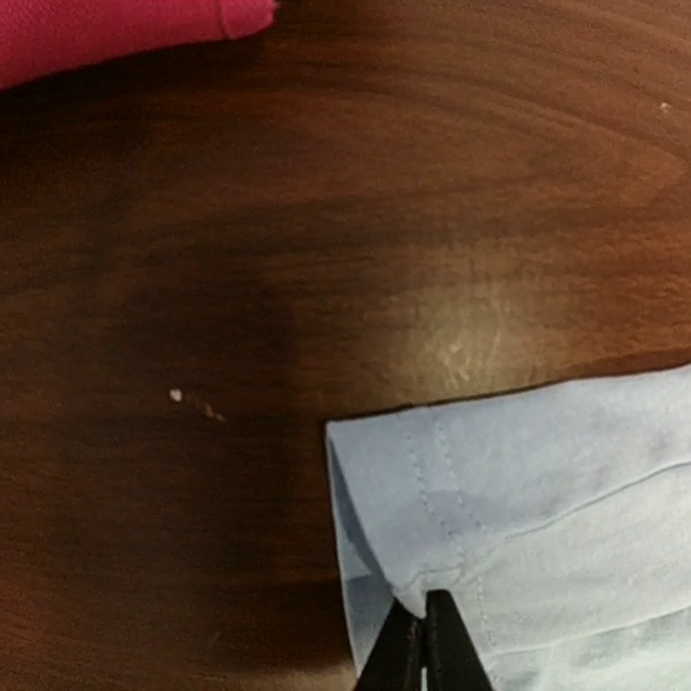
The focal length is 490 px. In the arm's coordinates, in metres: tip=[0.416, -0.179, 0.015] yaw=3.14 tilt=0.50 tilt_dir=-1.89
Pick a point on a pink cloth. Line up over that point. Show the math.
Pink cloth: at (75, 33)
Where the gripper would land: (419, 596)
Offset right in the image: about -0.073 m
Offset up in the image: about 0.114 m
Image right, in the arm's axes = (cos(yaw), sin(yaw)) = (cos(3.14), sin(3.14)) = (-1.000, 0.002)
Image up, in the arm's axes = (-sin(yaw), cos(yaw)) = (-0.002, -1.000)
Move = offset right * image right + offset up * image up = -0.073 * (-1.000, 0.002) + 0.114 * (-0.002, -1.000) = (0.073, -0.114) m
Target = tip + move = (0.416, -0.179) + (0.073, -0.114) = (0.489, -0.293) m
Length of the move = sqrt(0.073^2 + (-0.114)^2) = 0.135 m
Lined up before the move (within 0.02 m)? 0.135 >= 0.02, so no
